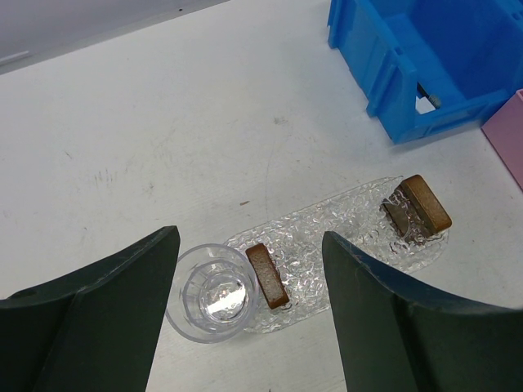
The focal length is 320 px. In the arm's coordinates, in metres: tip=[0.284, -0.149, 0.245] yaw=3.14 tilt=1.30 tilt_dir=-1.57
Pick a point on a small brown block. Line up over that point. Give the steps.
Small brown block: pixel (270, 279)
Where the gripper would land: (260, 285)
Gap right in the picture: about 0.008 m
Gap up in the picture: about 0.006 m
Picture right, in the arm's axes = (cos(yaw), sin(yaw)) = (cos(3.14), sin(3.14)) = (-1.000, 0.002)
Picture up, in the arm's axes = (-sin(yaw), cos(yaw)) = (-0.002, -1.000)
Move = gap right * picture right + gap up * picture up = 0.008 * (-1.000, 0.002) + 0.006 * (-0.002, -1.000) = (-0.008, -0.006) m
Target = tip + move = (0.284, -0.149) + (-0.008, -0.006) = (0.276, -0.155) m
Distance to move = sqrt((-0.008)^2 + (-0.006)^2) = 0.010 m
Lined up to begin with (within 0.02 m)? 0.010 < 0.02, so yes
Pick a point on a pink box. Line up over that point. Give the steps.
Pink box: pixel (503, 128)
Where the gripper would land: (260, 285)
Gap right in the picture: about 0.295 m
Gap up in the picture: about 0.195 m
Picture right, in the arm's axes = (cos(yaw), sin(yaw)) = (cos(3.14), sin(3.14)) = (-1.000, 0.002)
Picture up, in the arm's axes = (-sin(yaw), cos(yaw)) = (-0.002, -1.000)
Move = gap right * picture right + gap up * picture up = 0.295 * (-1.000, 0.002) + 0.195 * (-0.002, -1.000) = (-0.295, -0.194) m
Target = tip + move = (0.284, -0.149) + (-0.295, -0.194) = (-0.011, -0.343) m
Distance to move = sqrt((-0.295)^2 + (-0.194)^2) = 0.353 m
Lined up to begin with (within 0.02 m)? 0.353 >= 0.02, so no
